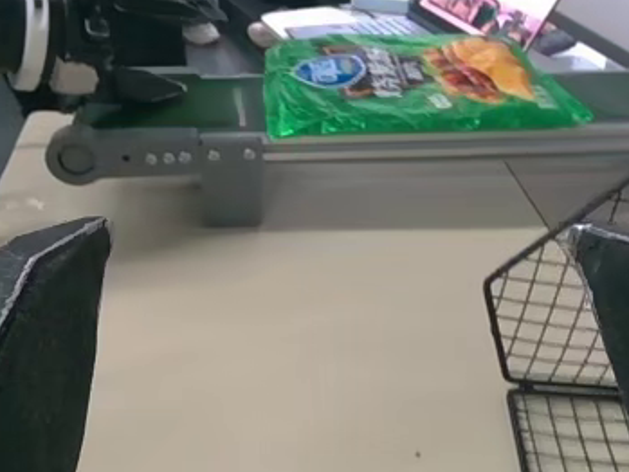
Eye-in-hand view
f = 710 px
Which has more distance from the camera: pixel (x=98, y=233) or the conveyor at pixel (x=354, y=155)? -> conveyor at pixel (x=354, y=155)
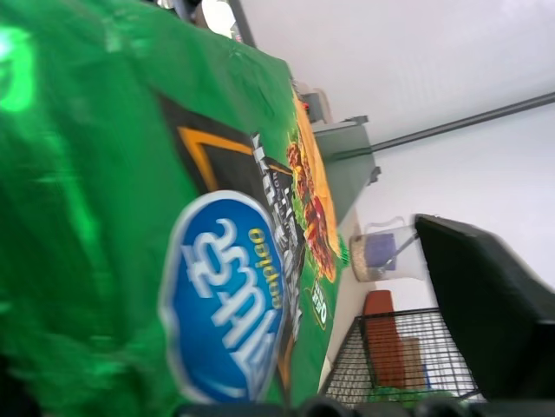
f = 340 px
Which has more distance from the camera: pixel (x=542, y=301) or pixel (x=332, y=274)? -> pixel (x=332, y=274)
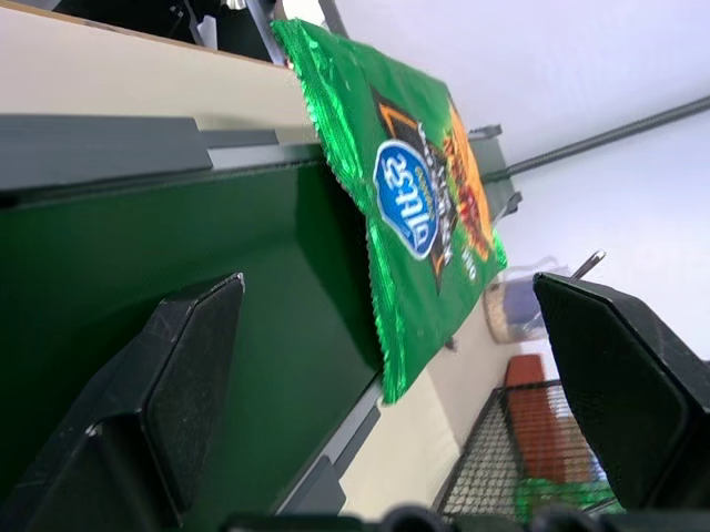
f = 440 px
Which has more distance from the camera: pixel (x=178, y=154) or the bag at pixel (x=422, y=211)? -> bag at pixel (x=422, y=211)
